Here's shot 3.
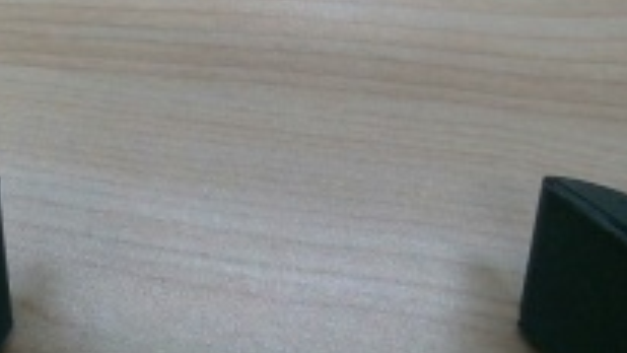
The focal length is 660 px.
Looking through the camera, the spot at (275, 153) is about 12.2 centimetres away.
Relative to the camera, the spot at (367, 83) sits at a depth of 13.2 centimetres.
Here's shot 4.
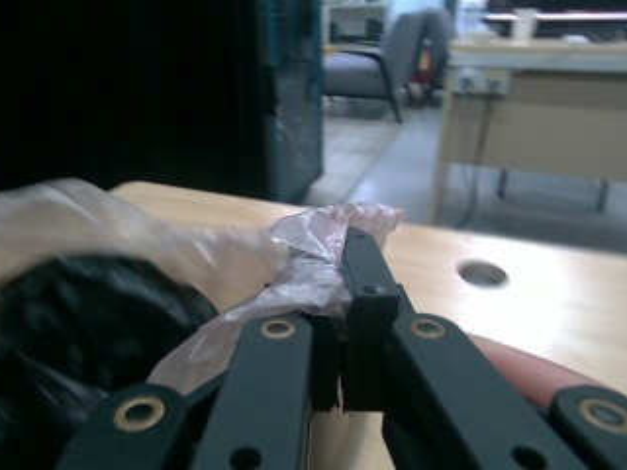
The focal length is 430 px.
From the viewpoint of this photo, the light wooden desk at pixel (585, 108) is 139.7 centimetres away.
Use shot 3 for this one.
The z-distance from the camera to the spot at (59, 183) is 11.3 centimetres.
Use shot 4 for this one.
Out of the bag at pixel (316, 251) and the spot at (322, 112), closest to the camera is the bag at pixel (316, 251).
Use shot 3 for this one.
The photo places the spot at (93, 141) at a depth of 11.8 centimetres.
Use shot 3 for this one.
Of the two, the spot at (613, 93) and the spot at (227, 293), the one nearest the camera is the spot at (227, 293).
